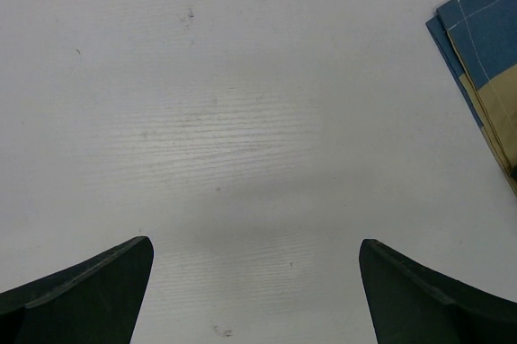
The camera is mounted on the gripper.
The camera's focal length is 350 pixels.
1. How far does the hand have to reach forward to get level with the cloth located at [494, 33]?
0.231 m
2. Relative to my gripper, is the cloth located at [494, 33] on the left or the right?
Right
